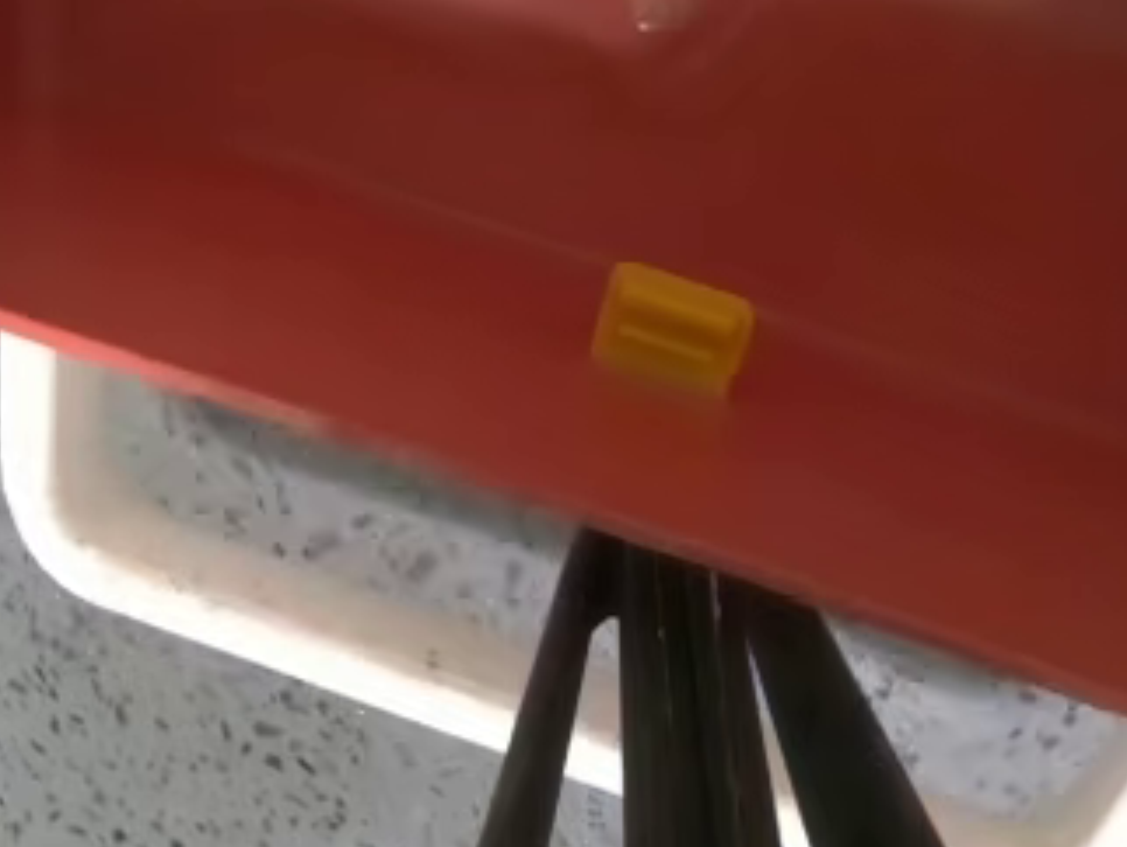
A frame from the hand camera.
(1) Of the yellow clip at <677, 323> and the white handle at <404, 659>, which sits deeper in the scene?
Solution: The white handle.
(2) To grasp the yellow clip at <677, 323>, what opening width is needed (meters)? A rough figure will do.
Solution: Approximately 0.01 m.
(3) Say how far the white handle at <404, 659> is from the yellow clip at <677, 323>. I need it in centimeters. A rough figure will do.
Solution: Approximately 6 cm.
